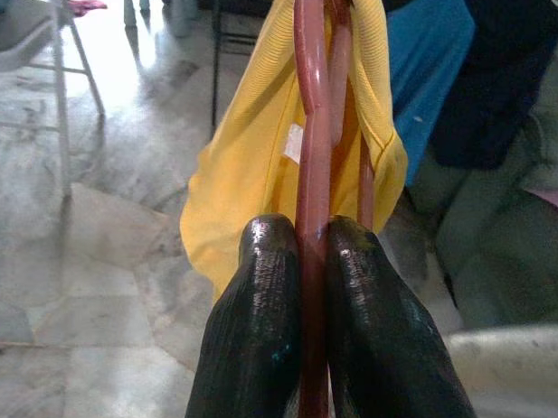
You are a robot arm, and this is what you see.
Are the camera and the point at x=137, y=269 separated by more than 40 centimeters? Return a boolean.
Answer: true
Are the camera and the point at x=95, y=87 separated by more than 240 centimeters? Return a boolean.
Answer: false
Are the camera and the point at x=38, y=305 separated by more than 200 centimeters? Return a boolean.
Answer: false
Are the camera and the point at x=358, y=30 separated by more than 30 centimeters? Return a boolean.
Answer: false
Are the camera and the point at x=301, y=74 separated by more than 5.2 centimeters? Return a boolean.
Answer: true
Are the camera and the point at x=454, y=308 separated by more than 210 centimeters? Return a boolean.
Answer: false
